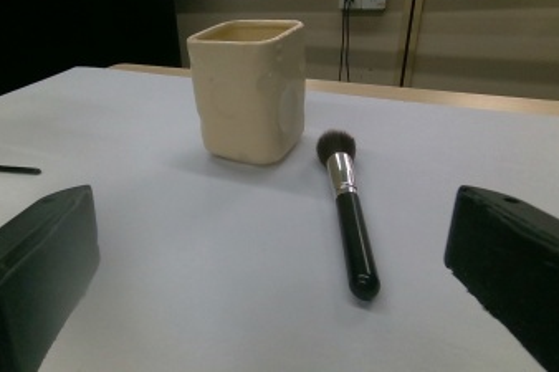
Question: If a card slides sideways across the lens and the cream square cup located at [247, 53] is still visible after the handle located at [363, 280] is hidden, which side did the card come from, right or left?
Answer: right

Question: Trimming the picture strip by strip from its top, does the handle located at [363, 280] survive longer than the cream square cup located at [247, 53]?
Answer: yes

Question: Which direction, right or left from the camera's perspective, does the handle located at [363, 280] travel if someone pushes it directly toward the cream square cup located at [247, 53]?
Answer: left

